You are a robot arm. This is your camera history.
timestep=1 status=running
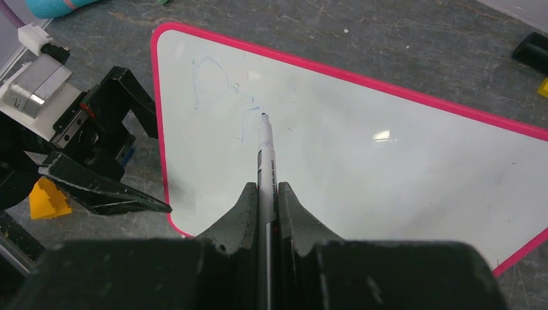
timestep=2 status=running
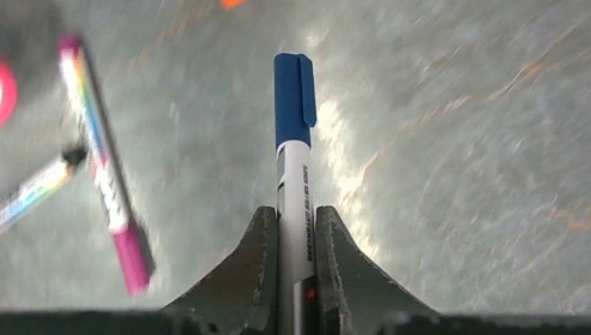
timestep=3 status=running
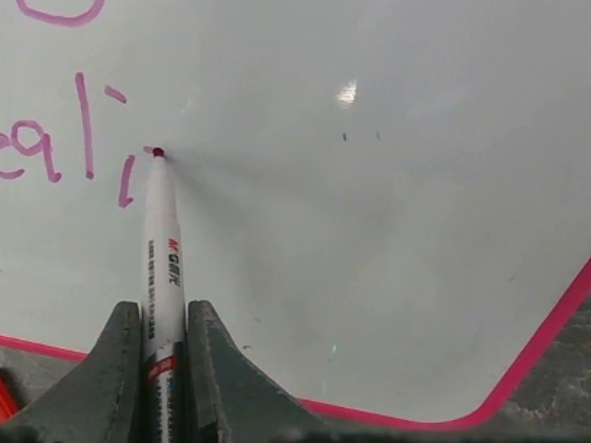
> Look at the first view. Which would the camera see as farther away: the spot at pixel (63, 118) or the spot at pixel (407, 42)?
The spot at pixel (407, 42)
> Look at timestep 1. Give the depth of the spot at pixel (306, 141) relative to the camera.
~23.8 cm
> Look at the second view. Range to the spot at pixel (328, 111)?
~27.3 cm
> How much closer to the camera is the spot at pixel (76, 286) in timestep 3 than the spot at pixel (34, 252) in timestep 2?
6.5 cm
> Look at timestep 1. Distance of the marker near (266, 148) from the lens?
~15.6 cm
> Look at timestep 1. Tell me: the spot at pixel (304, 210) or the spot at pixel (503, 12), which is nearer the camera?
The spot at pixel (304, 210)
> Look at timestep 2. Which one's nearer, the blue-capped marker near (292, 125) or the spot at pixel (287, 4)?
The blue-capped marker near (292, 125)
